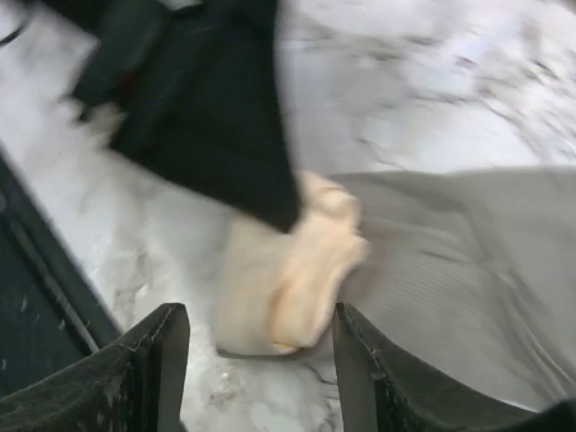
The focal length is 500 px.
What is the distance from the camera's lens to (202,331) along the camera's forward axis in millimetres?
230

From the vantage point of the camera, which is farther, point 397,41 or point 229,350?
point 397,41

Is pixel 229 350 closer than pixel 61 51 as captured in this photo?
Yes

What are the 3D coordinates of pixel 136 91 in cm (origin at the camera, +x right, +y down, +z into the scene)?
(-4.6, -3.8, 15.3)

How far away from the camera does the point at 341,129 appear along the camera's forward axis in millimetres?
245

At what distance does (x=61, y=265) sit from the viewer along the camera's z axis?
9.79 inches

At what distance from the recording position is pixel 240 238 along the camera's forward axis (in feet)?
0.71

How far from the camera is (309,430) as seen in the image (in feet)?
0.69

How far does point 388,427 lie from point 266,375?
0.514ft

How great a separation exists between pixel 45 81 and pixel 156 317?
20.4 centimetres

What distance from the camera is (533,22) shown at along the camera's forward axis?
24.7 centimetres

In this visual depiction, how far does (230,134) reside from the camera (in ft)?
0.59

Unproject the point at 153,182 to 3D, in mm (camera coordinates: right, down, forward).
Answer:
(-68, -17, 253)

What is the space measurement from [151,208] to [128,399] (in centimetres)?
16.8

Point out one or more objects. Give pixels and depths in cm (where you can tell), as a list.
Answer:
- bunched cream band [295, 275]
- grey cloth [507, 285]: 21.7 cm

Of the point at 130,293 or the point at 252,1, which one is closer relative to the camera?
the point at 252,1

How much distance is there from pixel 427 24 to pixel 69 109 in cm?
19.0

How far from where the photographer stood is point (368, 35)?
0.842 feet
